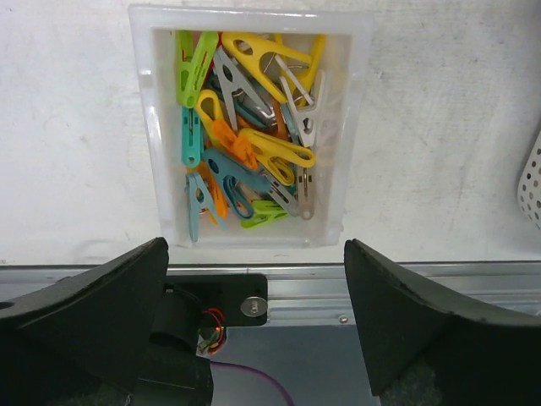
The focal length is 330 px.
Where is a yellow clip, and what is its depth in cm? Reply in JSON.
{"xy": [259, 46], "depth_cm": 20.6}
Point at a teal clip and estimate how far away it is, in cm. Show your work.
Location: (192, 131)
Endpoints: (192, 167), (193, 109)
Apparent size = √((193 - 192)² + (167 - 109)²) = 58 px
Actual size ≈ 3.9 cm
Distance = focal length × actual size / apparent size = 330 × 3.9 / 58 = 22.2 cm
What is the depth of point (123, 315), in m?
0.103
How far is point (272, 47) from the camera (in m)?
0.206
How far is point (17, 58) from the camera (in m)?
0.234
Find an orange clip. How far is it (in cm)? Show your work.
Location: (237, 145)
Endpoints: (212, 125), (256, 159)
Apparent size = √((256 - 212)² + (159 - 125)²) = 56 px
Actual size ≈ 4.0 cm
Distance = focal length × actual size / apparent size = 330 × 4.0 / 56 = 23.6 cm
